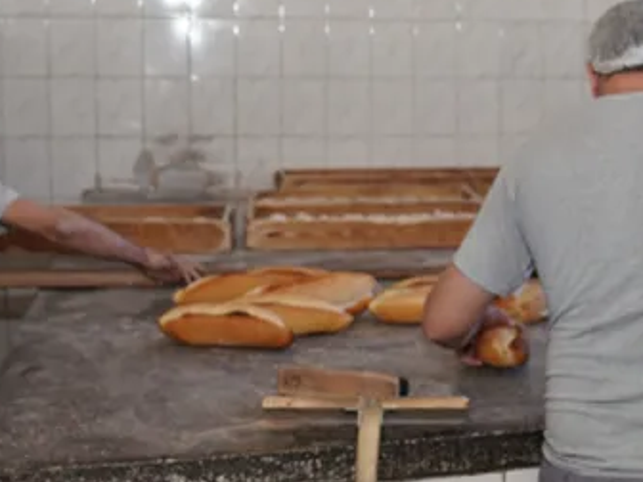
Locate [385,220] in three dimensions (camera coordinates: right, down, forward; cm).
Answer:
(19, -6, 435)

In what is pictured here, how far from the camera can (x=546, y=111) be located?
5929mm

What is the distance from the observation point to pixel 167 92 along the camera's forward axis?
5.67 meters

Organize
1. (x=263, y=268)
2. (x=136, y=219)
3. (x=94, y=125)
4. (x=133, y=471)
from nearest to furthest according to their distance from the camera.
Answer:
(x=133, y=471) → (x=263, y=268) → (x=136, y=219) → (x=94, y=125)

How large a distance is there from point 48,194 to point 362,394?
3.41 metres

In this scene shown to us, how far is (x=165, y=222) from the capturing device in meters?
4.22

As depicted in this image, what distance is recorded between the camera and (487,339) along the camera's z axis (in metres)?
2.80

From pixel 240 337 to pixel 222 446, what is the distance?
0.74 metres

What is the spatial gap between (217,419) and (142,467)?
0.27 meters

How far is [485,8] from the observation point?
5.83 m

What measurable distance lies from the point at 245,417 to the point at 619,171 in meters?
0.72

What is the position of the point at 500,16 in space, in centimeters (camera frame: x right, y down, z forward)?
(70, -88, 585)

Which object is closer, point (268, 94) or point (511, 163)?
point (511, 163)

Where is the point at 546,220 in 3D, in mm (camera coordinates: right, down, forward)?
(359, -32, 2379)

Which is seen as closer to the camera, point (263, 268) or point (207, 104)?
point (263, 268)

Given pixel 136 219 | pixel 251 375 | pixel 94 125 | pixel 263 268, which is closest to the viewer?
pixel 251 375

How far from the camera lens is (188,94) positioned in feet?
18.6

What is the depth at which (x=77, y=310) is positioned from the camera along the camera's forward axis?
135 inches

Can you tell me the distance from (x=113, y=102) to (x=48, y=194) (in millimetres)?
412

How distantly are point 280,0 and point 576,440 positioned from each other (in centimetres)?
363

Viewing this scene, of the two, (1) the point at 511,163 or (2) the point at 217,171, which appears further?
(2) the point at 217,171

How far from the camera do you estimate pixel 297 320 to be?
3091 mm

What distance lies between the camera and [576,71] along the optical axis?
5.95 meters
